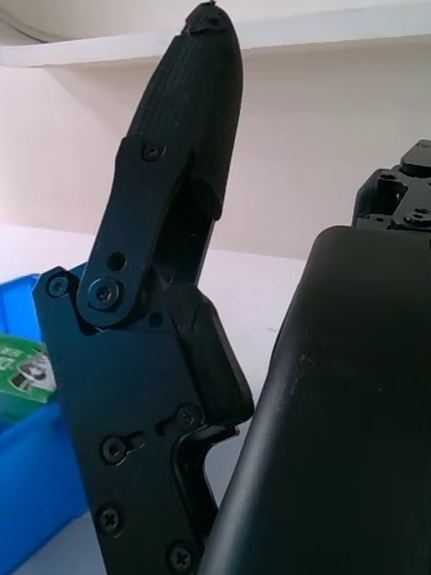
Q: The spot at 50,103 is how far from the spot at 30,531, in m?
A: Approx. 0.85 m
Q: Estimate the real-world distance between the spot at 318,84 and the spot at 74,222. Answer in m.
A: Approx. 0.54 m
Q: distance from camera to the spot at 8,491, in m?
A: Approx. 0.21 m
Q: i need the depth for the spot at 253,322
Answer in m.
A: Approx. 0.45 m
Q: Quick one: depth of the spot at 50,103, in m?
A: Approx. 0.91 m
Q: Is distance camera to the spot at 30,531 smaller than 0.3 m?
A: Yes
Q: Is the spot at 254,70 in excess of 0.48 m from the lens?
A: Yes
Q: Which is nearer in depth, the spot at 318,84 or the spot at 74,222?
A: The spot at 318,84
